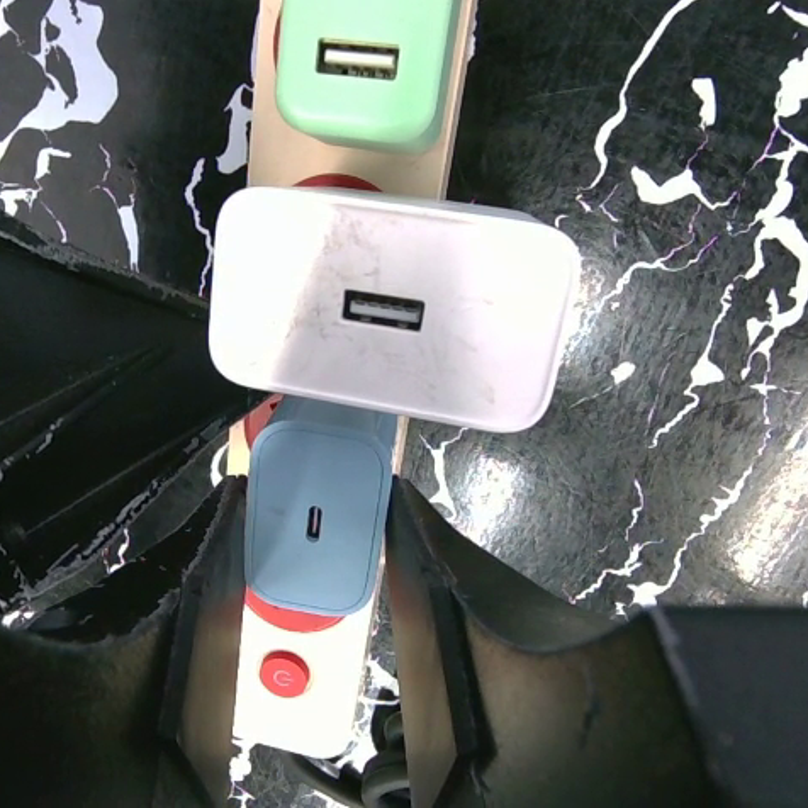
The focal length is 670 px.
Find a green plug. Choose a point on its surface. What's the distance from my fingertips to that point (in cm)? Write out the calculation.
Where the fingertips would meet: at (316, 494), depth ≈ 14.9 cm
Green plug: at (364, 56), depth ≈ 10.1 cm
Ahead = object depth − fingertip depth = 10.1 − 14.9 = -4.8 cm
Right of the fingertips ≈ 0.8 cm
Down from the fingertips ≈ -7.3 cm
Straight-line distance = √(ahead² + right² + down²) = √((-4.8)² + 0.8² + (-7.3)²) = 8.8 cm
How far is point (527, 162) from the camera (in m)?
0.169
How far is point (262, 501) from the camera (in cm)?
13.1
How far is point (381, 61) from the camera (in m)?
0.101
